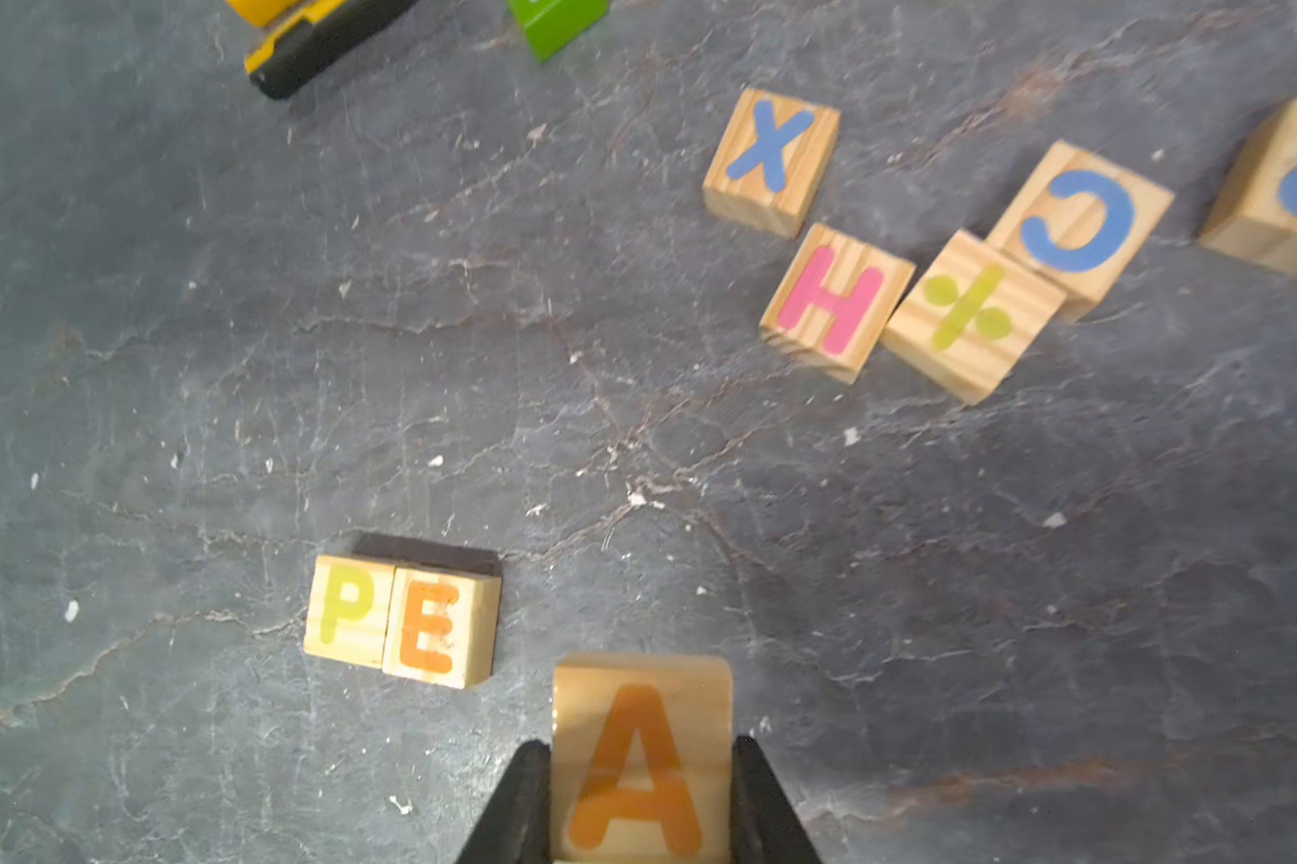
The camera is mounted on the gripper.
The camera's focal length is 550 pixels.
Question: Which is it in the photo: is the cube at (777, 144) to the left or to the right of the sign block at (977, 309)?
[1] left
[2] right
Answer: 1

Question: Quick one: in the image, is the sign block at (977, 309) down or up from the cube at (777, 144)?
[1] up
[2] down
Answer: 2

Question: If the gripper fingers can only open to 1.8 inches, is the cube at (777, 144) narrow enough to fit between them?
[1] No
[2] Yes
Answer: 2

